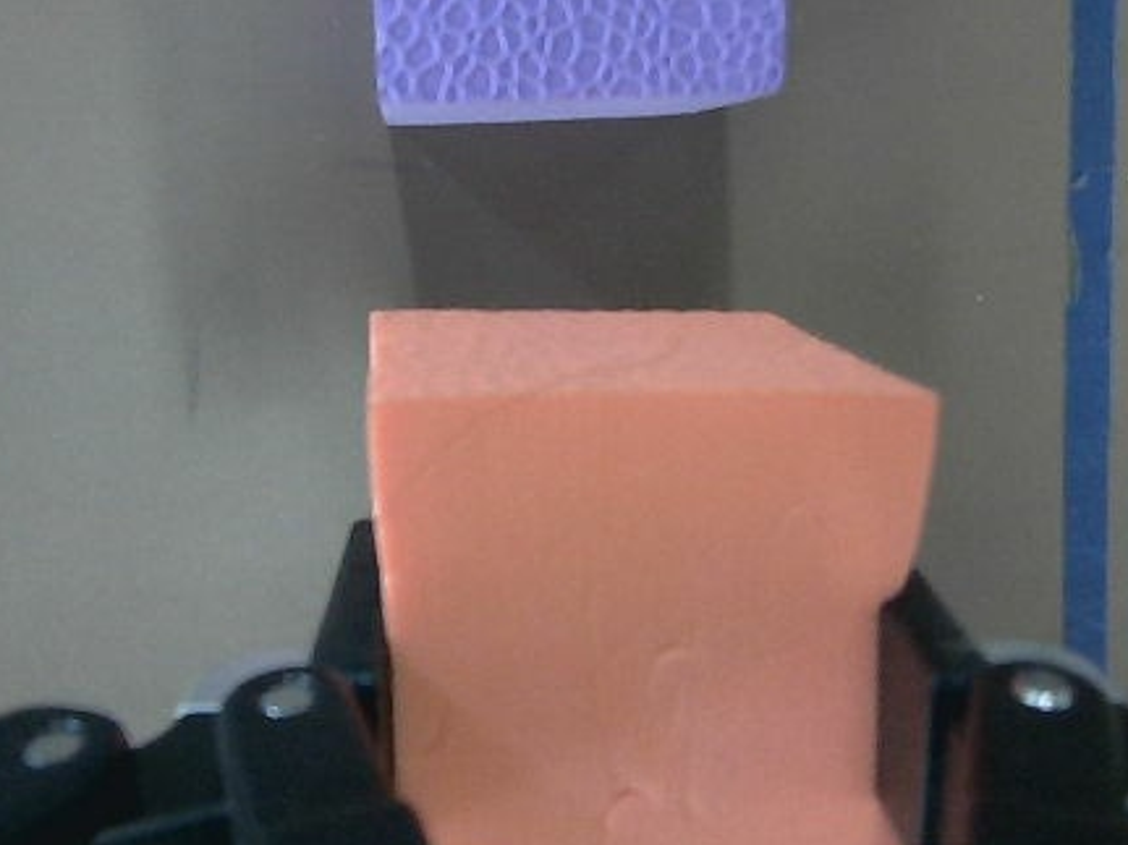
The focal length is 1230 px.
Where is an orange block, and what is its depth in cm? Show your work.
Position in the image: (650, 516)
Opposite edges: (386, 613), (875, 613)
Apparent size = 875 - 386 = 489 px
True size: about 5.1 cm
Depth = focal length * true size / apparent size = 1230 * 5.1 / 489 = 12.8 cm
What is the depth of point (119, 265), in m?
0.230
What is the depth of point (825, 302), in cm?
24.6
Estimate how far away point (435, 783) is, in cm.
12.7
